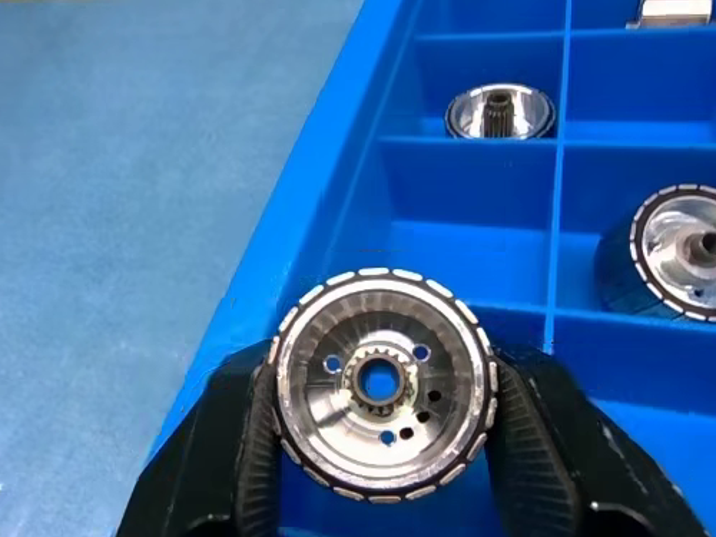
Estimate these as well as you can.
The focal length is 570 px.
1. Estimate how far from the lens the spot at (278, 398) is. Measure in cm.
Somewhere near 9.7 cm.
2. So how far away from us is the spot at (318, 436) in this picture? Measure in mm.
Roughly 96 mm.
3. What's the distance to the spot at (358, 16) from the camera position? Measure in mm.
The depth is 179 mm.
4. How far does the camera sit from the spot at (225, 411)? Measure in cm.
7.9 cm from the camera.
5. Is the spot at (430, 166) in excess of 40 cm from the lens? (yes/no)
no
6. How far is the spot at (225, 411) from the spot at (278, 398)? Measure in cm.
About 1.9 cm.
